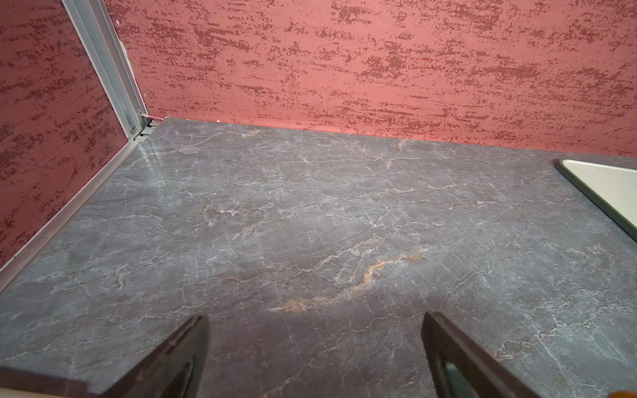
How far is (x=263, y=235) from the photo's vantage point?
24.4cm

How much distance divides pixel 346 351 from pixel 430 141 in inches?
15.67

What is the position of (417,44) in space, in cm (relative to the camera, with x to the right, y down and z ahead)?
(16.5, -23.4, 36.5)

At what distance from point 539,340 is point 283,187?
0.961 feet

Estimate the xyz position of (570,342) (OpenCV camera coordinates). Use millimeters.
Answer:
(227, 121, 198)

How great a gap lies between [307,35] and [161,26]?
0.726 ft

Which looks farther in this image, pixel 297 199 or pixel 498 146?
pixel 498 146

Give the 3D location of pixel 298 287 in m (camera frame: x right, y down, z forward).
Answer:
(-0.017, 0.079, 0.209)

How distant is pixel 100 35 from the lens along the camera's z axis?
31.9cm

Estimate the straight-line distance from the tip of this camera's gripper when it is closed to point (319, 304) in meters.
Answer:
0.112

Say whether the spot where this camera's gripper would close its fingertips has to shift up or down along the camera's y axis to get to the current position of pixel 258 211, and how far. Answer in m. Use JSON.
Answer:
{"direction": "up", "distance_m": 0.035}

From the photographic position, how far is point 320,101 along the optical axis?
417 mm

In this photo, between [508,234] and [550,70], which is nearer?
[508,234]

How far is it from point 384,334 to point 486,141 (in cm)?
48.9

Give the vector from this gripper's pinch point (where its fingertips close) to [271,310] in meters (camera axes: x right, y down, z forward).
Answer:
(-0.039, 0.041, 0.096)

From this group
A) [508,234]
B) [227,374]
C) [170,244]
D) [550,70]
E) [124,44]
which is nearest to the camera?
[227,374]

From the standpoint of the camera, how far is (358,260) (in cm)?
23.4

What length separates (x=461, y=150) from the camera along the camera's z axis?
1.417 feet

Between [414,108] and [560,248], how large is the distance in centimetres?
29.3

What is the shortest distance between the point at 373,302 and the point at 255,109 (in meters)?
0.366

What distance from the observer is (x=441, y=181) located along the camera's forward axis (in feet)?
1.152

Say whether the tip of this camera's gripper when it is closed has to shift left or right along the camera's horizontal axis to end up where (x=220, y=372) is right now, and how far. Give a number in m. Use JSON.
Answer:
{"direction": "left", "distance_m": 0.068}

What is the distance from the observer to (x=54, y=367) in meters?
0.150

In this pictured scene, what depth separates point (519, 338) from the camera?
195 millimetres

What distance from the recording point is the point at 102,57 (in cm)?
33.2

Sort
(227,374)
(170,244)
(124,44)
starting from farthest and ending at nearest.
(124,44)
(170,244)
(227,374)

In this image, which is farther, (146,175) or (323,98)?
(323,98)
